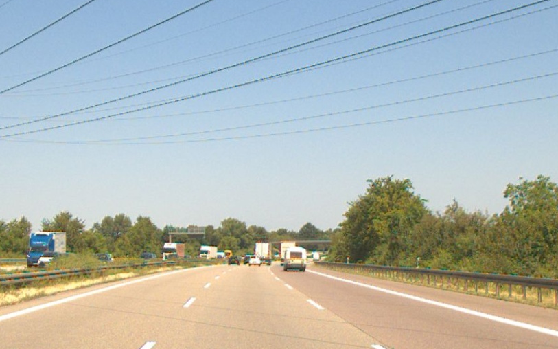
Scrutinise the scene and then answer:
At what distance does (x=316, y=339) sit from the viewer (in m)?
19.8

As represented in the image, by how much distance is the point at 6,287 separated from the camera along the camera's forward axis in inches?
1447

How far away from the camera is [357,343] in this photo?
1850 cm

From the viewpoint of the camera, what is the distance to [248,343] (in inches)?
722

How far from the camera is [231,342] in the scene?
1892 centimetres

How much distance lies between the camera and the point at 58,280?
45677 millimetres
